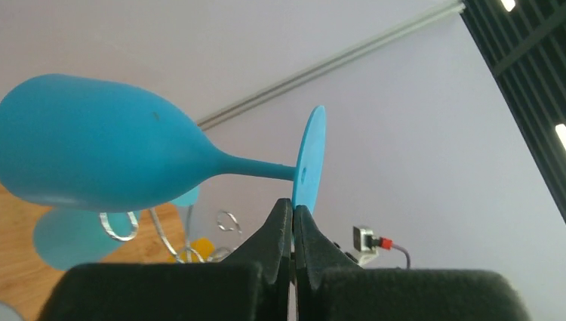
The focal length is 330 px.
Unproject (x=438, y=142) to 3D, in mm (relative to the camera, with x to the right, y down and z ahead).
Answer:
(412, -48, 846)

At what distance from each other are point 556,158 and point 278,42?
2.73 meters

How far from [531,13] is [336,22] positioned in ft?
7.32

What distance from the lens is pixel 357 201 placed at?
889 mm

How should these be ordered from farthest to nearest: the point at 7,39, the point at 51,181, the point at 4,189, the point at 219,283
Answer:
1. the point at 4,189
2. the point at 7,39
3. the point at 51,181
4. the point at 219,283

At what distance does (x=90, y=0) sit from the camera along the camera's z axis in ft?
1.42

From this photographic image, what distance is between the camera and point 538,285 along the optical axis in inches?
30.40

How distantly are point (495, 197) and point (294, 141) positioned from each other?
54.6cm

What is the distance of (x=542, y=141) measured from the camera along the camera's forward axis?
249.8cm

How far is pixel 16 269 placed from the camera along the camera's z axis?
1.580ft

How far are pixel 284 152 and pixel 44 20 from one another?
62.0 centimetres

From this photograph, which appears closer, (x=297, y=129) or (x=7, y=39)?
(x=7, y=39)

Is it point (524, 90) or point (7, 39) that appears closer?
point (7, 39)

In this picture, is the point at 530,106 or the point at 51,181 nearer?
the point at 51,181

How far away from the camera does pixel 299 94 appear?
3.088ft

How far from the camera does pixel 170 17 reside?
523 mm

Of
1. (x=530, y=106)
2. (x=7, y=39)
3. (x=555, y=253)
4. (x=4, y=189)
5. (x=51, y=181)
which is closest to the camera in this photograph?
(x=51, y=181)

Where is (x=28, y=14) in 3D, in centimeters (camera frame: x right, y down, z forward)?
(-32.0, -18.3, 41.9)

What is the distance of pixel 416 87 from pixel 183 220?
777mm

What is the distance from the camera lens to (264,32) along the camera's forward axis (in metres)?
0.67

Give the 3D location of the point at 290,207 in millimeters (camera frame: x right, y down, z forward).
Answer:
(3, 19, 129)

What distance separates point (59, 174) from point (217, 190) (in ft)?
2.89

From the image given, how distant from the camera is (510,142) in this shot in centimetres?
80.4
